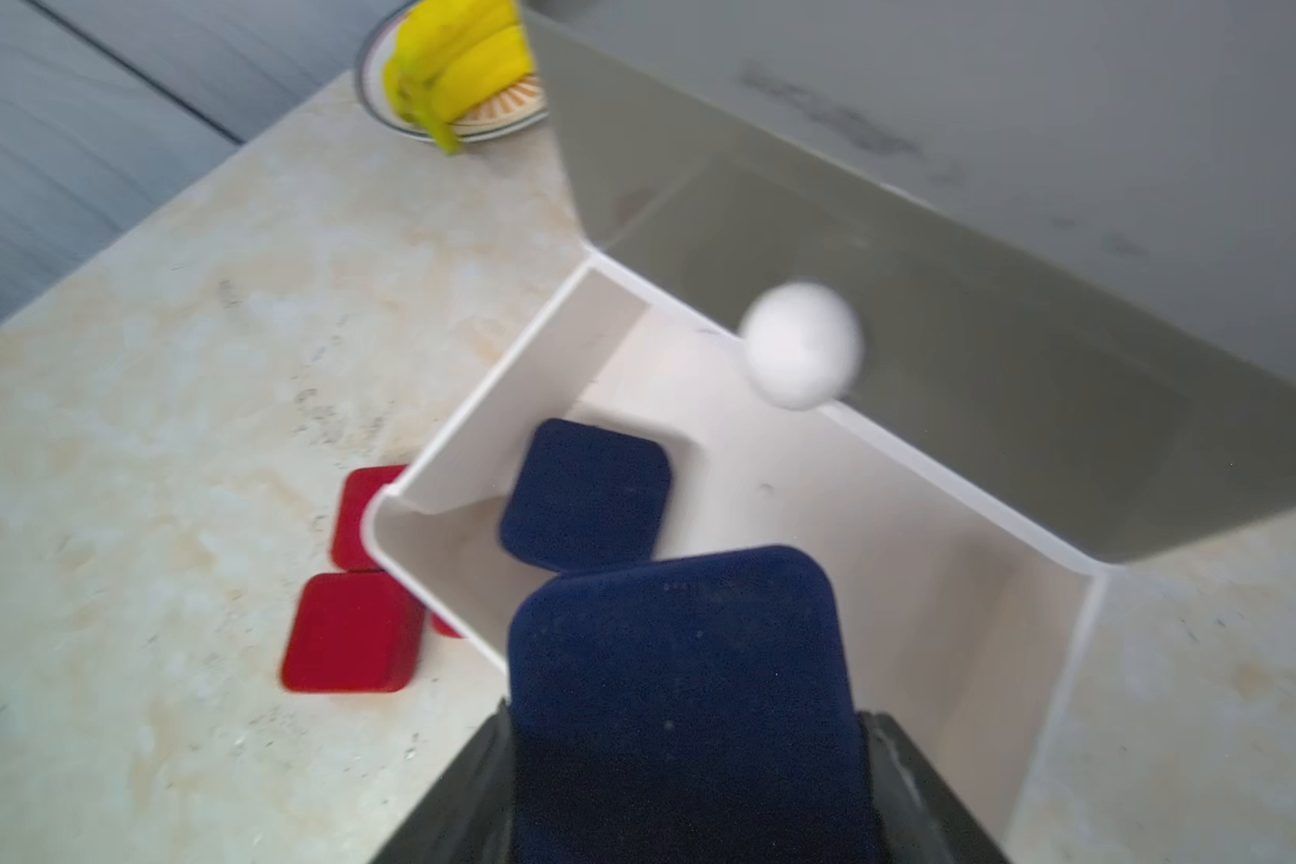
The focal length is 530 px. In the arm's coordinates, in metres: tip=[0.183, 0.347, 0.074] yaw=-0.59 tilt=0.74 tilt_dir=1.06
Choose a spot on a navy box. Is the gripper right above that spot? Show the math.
Navy box: pixel (680, 657)
Going straight down, the gripper lands at: (693, 724)
Error right in the picture ≈ -0.001 m
Error up in the picture ≈ 0.011 m
Picture right, in the arm's axes = (cos(yaw), sin(yaw)) = (cos(-0.59), sin(-0.59)) = (0.831, -0.556)
Picture up, in the arm's axes = (-sin(yaw), cos(yaw)) = (0.556, 0.831)
Move = error right × picture right + error up × picture up = -0.001 × (0.831, -0.556) + 0.011 × (0.556, 0.831) = (0.005, 0.010) m
New position = tip + move = (0.183, 0.347) + (0.005, 0.010) = (0.188, 0.357) m
Distance to move = √(0.005² + 0.010²) = 0.011 m
Lined up (within 0.02 m)? 0.011 < 0.02, so yes
